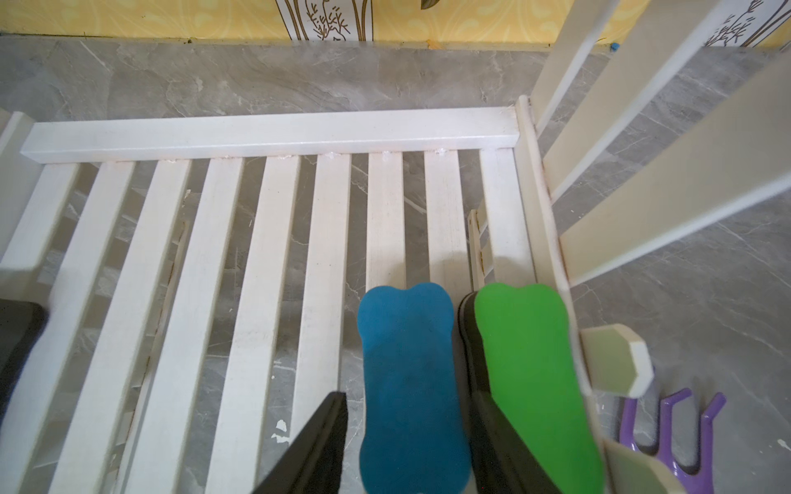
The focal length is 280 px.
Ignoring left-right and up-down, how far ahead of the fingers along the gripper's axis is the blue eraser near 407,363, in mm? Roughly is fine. 15 mm.
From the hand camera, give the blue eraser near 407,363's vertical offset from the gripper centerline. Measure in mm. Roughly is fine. 3 mm up.
